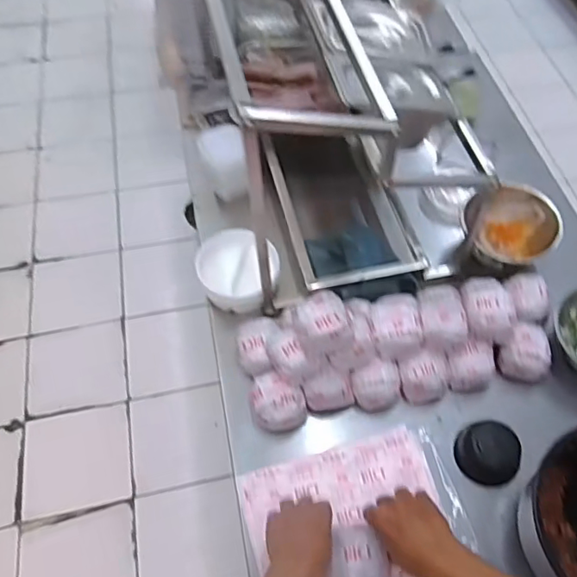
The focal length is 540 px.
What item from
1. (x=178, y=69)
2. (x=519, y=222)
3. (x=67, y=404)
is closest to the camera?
(x=519, y=222)

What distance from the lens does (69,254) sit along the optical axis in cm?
201.6

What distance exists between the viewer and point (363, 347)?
75.3 centimetres

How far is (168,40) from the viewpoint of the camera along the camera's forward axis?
1.112m

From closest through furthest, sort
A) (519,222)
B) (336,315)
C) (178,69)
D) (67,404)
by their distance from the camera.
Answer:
(336,315) → (519,222) → (178,69) → (67,404)

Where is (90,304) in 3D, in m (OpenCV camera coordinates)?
(-0.650, 0.059, 1.887)

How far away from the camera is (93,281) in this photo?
193.9 centimetres

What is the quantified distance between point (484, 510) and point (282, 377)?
0.330 metres

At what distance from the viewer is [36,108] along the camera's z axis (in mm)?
2406

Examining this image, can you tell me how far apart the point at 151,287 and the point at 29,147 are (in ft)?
2.799

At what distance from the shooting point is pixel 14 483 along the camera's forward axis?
1557 millimetres

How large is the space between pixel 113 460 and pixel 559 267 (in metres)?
1.292

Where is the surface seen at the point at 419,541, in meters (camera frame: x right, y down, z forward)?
(0.142, 0.271, 0.559)

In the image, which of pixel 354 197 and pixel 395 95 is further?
pixel 354 197

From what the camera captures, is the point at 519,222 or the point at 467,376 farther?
the point at 519,222

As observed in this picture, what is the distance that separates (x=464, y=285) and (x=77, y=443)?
1.261 metres

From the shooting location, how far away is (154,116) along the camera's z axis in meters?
2.397

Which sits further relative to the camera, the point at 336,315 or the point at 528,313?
the point at 528,313

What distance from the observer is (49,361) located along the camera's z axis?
1769mm

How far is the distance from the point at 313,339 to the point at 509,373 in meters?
0.325

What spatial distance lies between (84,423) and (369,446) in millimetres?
1169

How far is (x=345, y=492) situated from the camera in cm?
71.3

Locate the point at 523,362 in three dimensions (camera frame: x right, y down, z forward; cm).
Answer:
(35.2, 11.1, 77.7)
